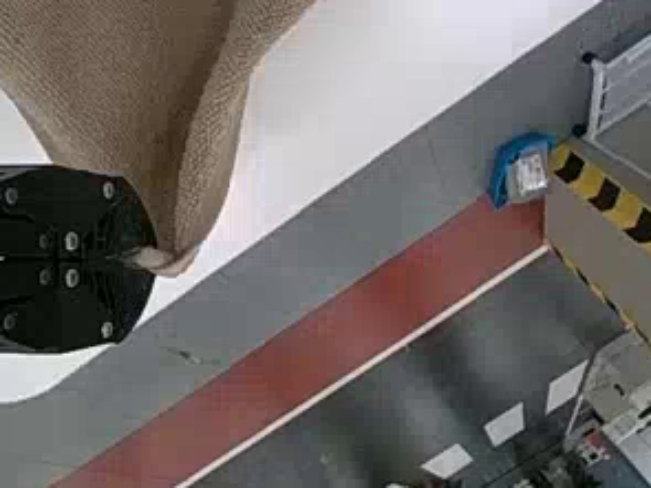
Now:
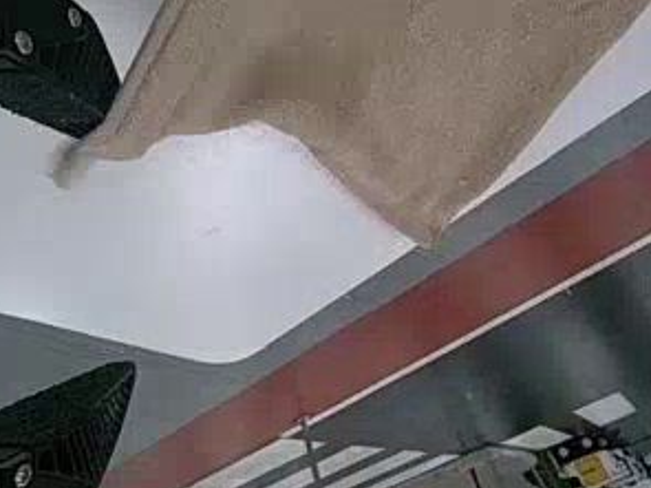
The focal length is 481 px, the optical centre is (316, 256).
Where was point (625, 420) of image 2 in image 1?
[465, 471]
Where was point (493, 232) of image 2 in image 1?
[336, 291]
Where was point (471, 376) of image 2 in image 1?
[324, 438]
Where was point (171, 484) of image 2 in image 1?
out of view
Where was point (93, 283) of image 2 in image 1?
out of view
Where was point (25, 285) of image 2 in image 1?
out of view
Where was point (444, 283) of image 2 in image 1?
[293, 342]
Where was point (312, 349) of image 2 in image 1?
[156, 419]
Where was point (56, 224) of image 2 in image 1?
out of view
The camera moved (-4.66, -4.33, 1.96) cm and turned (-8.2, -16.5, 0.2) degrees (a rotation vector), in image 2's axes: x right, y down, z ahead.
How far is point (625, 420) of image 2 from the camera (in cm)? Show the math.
Match in image 1: (465, 471)
Lens distortion: small
Corrected for the turn = (465, 471) rotated by (8.2, 16.5, -0.2) degrees = (624, 416)
Disparity in y = 416 − 420 = -4 px, too small to triangulate
Estimated depth ≈ 710.5 cm
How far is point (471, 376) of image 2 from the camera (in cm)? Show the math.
Match in image 1: (324, 438)
Lens distortion: small
Corrected for the turn = (324, 438) rotated by (8.2, 16.5, -0.2) degrees = (464, 369)
Disparity in x = 464 − 471 = -7 px, too small to triangulate
Estimated depth ≈ 343.9 cm
